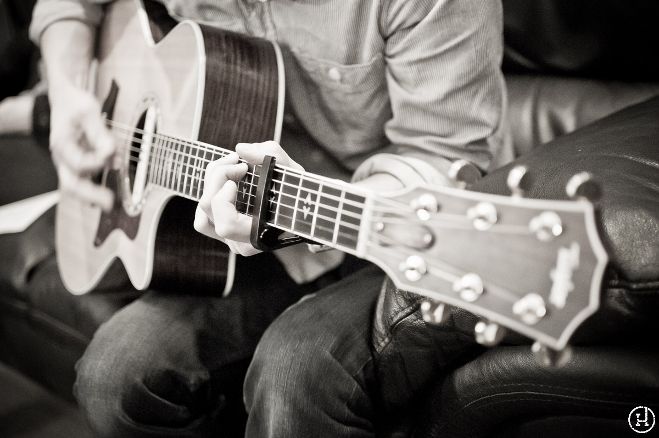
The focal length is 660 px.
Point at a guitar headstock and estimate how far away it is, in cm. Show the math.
Position in the image: (495, 256)
Edge pixels: (371, 231), (600, 278)
Apparent size = √((600 - 371)² + (278 - 231)²) = 234 px
Real size ≈ 12.5 cm
Distance = focal length × real size / apparent size = 660 × 12.5 / 234 = 35.3 cm
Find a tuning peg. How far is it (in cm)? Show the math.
Position in the image: (551, 355)
Edge pixels: (531, 351), (571, 358)
Apparent size = √((571 - 531)² + (358 - 351)²) = 41 px
Real size ≈ 2.1 cm
Distance = focal length × real size / apparent size = 660 × 2.1 / 41 = 33.8 cm
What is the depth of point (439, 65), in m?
0.514
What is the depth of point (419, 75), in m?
0.526
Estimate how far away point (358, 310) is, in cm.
51.3
